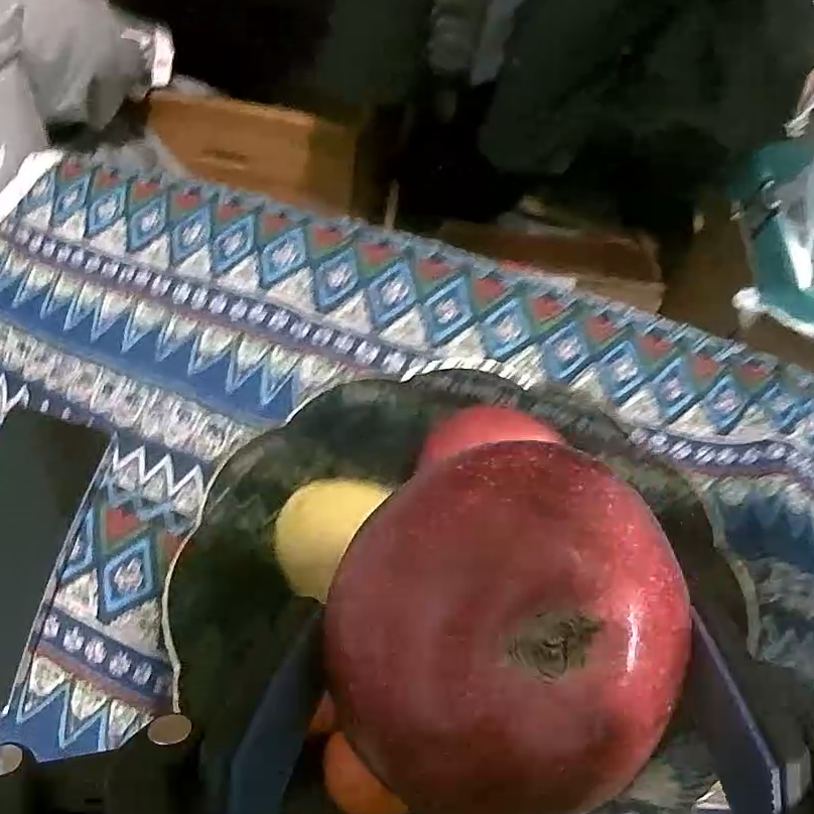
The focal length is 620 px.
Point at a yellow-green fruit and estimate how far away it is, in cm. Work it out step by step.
Location: (322, 517)
Endpoints: (287, 580), (349, 479)
Span in pixels = √((349 - 287)² + (580 - 479)²) = 119 px
Real span ≈ 4.8 cm
Distance from the camera = focal length · real span / span in pixels = 620 · 4.8 / 119 = 25.0 cm
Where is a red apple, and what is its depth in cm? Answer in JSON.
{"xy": [507, 617], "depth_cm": 8.4}
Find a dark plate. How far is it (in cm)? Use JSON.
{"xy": [356, 430], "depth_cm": 29.0}
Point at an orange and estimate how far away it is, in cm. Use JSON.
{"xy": [356, 789], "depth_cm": 19.5}
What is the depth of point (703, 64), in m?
0.518
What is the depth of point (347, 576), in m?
0.095
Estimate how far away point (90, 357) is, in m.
0.298
